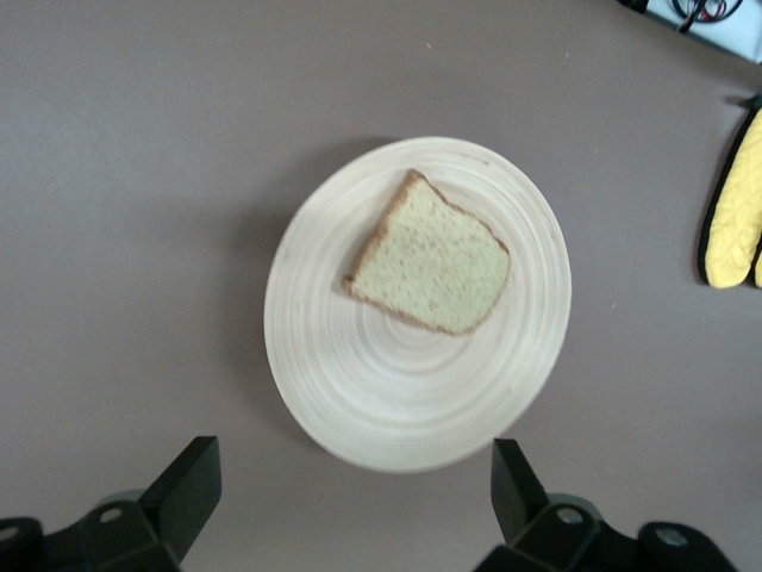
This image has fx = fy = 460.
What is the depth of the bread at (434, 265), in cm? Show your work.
Real size ~ 11.1 cm
Edges: (402, 319), (467, 212)
Size in the image = sqrt((467 - 402)**2 + (319 - 212)**2) = 125 px
Depth = focal length * real size / size in the image = 460 * 11.1 / 125 = 40.8 cm
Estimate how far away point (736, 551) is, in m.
0.742
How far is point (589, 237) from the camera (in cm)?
51.8
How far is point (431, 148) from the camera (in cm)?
38.3
